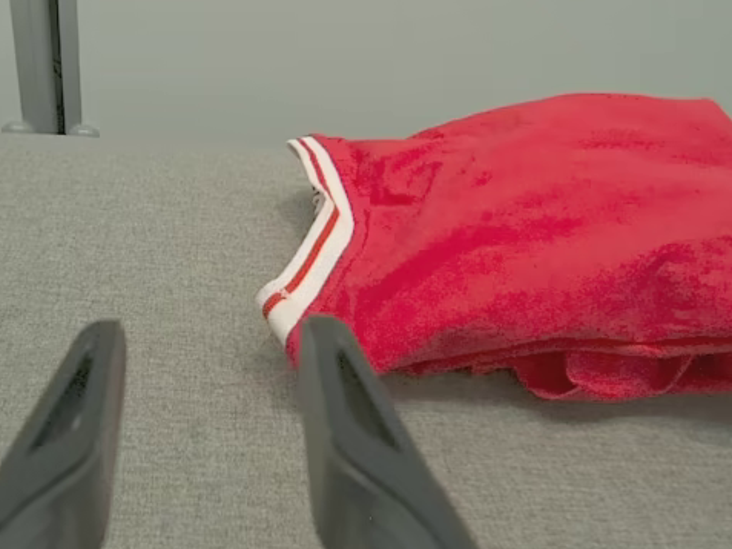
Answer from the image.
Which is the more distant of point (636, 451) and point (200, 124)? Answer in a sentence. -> Point (200, 124) is the more distant one.
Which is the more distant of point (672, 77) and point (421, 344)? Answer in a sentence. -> Point (672, 77) is the more distant one.
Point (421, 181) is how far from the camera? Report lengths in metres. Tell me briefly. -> Roughly 0.334 meters.
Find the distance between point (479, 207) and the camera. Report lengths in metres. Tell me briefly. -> Around 0.299 meters.
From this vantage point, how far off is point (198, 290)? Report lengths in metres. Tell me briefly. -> Depth: 0.304 meters.
